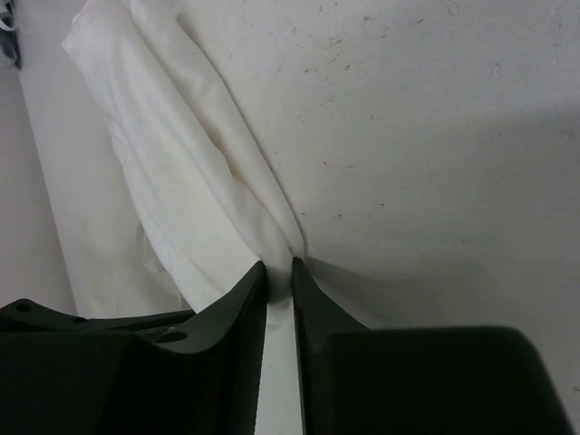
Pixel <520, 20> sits 8 centimetres from the camera.
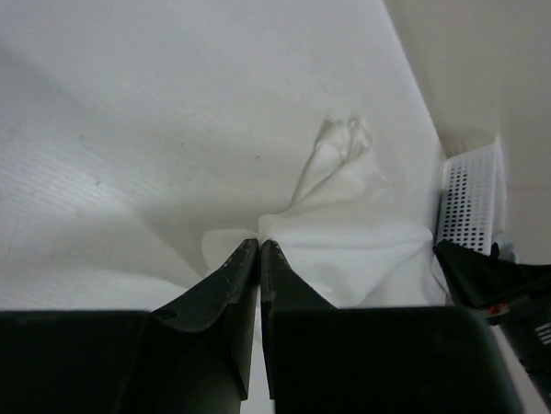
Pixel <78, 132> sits 19 centimetres from the camera.
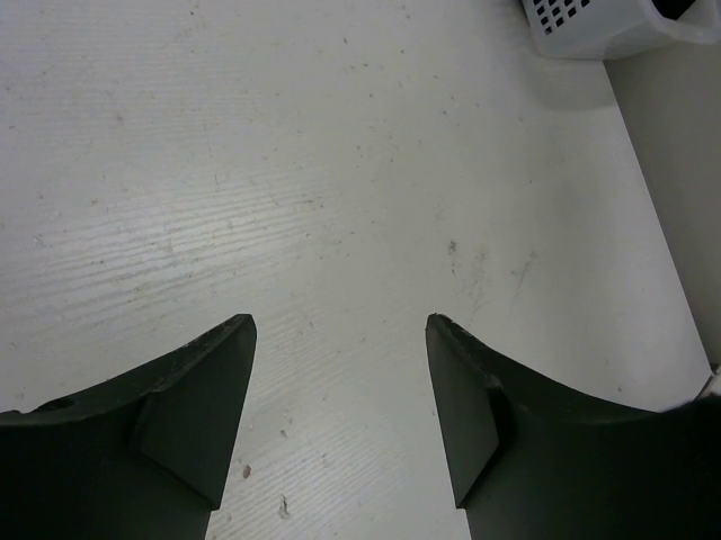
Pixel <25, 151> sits 18 centimetres from the camera.
